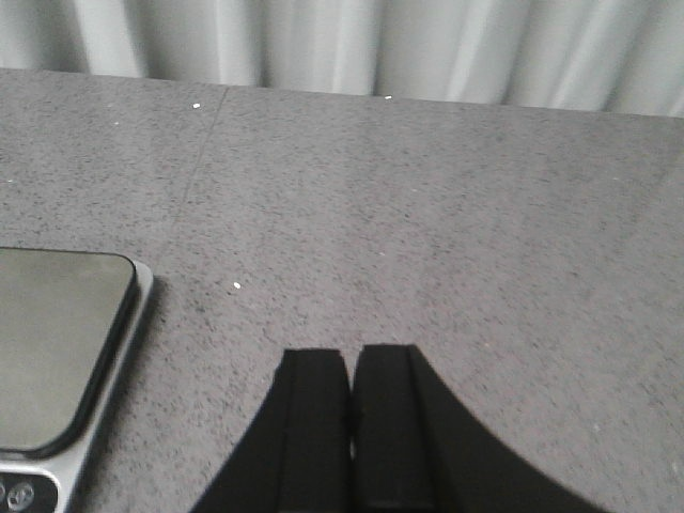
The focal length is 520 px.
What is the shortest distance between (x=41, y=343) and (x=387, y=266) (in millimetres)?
248

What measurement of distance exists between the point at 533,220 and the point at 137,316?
34.6 cm

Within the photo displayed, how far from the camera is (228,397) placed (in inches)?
13.35

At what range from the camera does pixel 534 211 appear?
1.617ft

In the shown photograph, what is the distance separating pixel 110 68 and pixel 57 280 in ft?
1.178

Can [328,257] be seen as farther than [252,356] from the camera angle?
Yes

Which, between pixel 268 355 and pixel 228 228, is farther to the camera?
pixel 228 228

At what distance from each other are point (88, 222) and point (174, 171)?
93mm

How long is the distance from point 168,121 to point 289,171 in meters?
0.151

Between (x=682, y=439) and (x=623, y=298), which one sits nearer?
(x=682, y=439)

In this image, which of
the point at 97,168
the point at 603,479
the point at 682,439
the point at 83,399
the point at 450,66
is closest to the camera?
the point at 83,399

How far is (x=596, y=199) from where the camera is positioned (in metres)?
0.512

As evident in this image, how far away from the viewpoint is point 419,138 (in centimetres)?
56.8

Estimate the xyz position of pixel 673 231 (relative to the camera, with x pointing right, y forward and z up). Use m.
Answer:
(0.307, 0.486, 0.012)

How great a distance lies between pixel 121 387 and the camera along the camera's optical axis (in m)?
0.338

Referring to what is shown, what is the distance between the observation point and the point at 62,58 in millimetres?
633

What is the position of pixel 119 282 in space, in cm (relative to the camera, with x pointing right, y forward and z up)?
(-14.6, 35.1, -2.6)

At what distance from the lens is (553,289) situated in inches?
16.74

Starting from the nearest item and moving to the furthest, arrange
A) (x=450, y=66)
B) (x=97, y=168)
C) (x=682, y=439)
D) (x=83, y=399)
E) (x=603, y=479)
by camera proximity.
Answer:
(x=83, y=399), (x=603, y=479), (x=682, y=439), (x=97, y=168), (x=450, y=66)

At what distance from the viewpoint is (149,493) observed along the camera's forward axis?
0.967ft

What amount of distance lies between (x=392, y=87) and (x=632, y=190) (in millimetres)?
288

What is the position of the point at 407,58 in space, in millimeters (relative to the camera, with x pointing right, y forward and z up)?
(81, 617, 217)

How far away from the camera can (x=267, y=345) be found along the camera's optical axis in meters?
0.368
